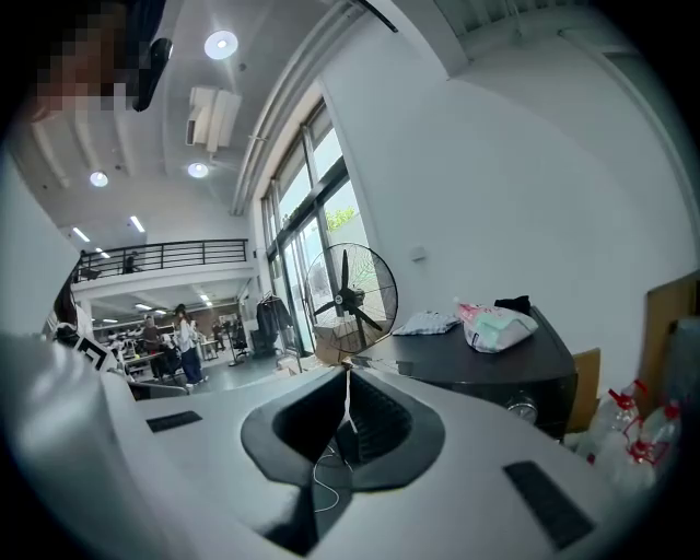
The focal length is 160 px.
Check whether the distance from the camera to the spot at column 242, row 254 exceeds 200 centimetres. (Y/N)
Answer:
Y
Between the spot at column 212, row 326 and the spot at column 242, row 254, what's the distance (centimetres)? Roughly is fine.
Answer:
about 248 centimetres
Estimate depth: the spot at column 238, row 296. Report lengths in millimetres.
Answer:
about 4775 millimetres
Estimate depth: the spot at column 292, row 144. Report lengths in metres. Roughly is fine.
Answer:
about 3.03 metres
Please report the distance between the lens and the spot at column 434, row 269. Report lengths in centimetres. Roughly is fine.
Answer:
about 99 centimetres
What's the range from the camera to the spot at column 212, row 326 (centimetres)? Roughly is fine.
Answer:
about 421 centimetres
